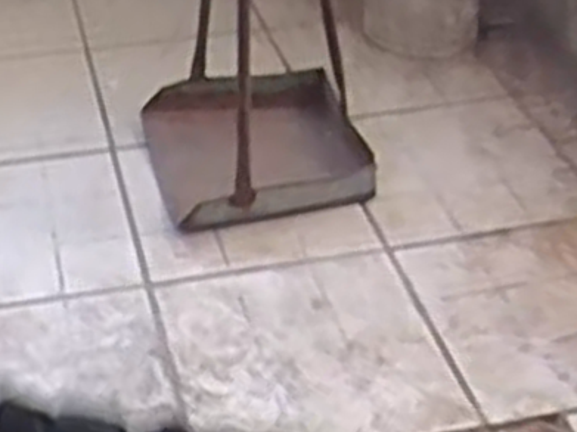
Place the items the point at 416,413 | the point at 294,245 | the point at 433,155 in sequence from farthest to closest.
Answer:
the point at 433,155, the point at 294,245, the point at 416,413

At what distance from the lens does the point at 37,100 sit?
1774 millimetres

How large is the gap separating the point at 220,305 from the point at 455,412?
30.4 centimetres

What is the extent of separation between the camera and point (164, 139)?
1652mm

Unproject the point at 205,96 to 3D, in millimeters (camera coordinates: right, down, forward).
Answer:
(-121, -175, 1679)

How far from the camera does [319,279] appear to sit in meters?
1.458

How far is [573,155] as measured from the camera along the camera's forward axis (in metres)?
1.692

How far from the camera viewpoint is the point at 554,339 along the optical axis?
138.4 centimetres

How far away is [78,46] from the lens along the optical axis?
1.924 metres

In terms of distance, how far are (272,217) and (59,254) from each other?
0.934 ft

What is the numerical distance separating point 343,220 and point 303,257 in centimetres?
9.6

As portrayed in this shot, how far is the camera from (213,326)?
4.494 ft

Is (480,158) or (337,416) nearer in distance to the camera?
(337,416)

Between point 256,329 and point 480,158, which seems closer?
point 256,329

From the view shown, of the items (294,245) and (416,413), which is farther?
(294,245)

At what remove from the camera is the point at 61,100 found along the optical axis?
1.773 m

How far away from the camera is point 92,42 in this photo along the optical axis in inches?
76.09

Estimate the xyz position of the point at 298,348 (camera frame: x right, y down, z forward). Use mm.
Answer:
(11, 155, 1364)

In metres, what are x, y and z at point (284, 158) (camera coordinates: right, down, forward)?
(-0.006, -0.079, 1.580)

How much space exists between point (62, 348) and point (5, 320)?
8.7 cm

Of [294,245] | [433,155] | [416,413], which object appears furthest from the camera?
[433,155]

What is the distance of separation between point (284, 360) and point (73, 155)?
0.502 m

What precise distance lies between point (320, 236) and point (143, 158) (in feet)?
0.973
